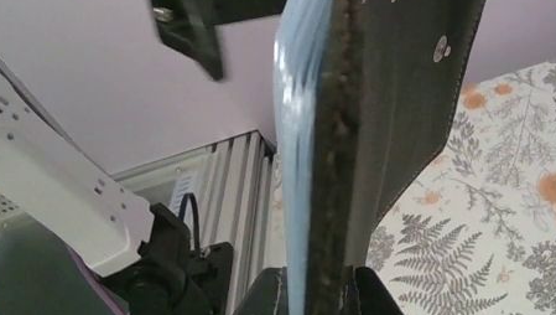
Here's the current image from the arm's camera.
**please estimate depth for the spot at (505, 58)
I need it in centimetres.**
Approximately 69.8 centimetres.

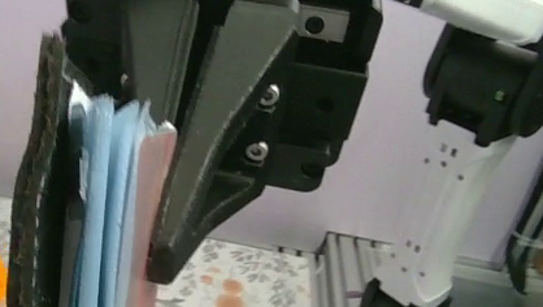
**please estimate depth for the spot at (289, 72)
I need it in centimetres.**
Approximately 16.8 centimetres.

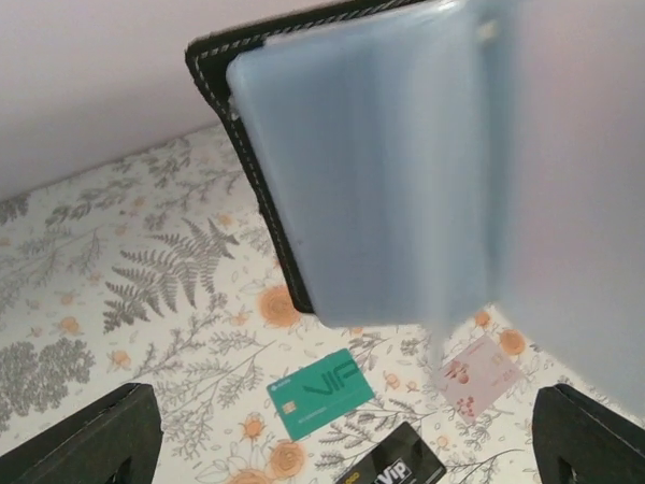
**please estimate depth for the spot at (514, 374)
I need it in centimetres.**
Approximately 45.8 centimetres.

